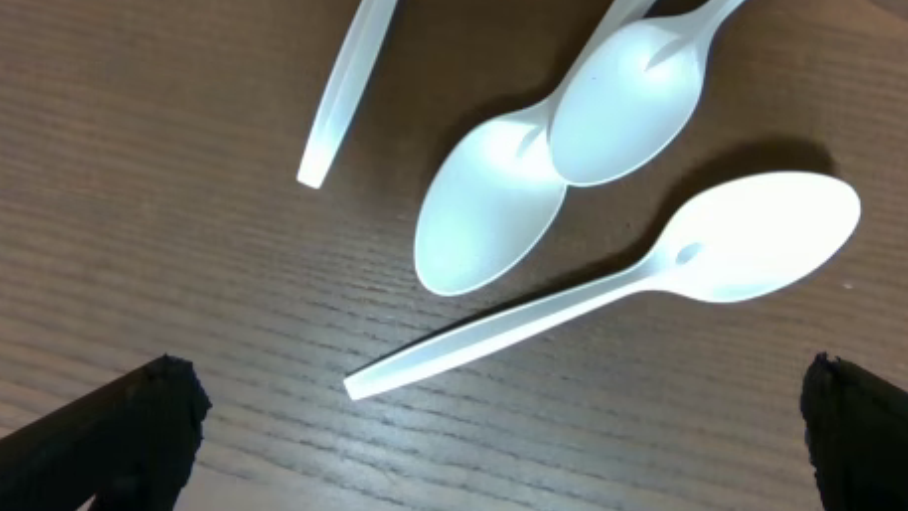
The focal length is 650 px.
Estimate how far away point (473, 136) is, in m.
0.197
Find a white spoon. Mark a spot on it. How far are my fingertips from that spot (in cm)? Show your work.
Where the fingertips would meet: pixel (489, 395), depth ≈ 9.5 cm
White spoon: pixel (757, 231), depth ≈ 19.6 cm
Forward = object depth - fingertip depth = 19.6 - 9.5 = 10.1 cm
Right of the fingertips ≈ 8.1 cm
Down from the fingertips ≈ -1.4 cm
Distance = √(forward² + right² + down²) = √(10.1² + 8.1² + (-1.4)²) = 13.0 cm
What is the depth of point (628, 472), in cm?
21.0
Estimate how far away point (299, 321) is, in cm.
20.7
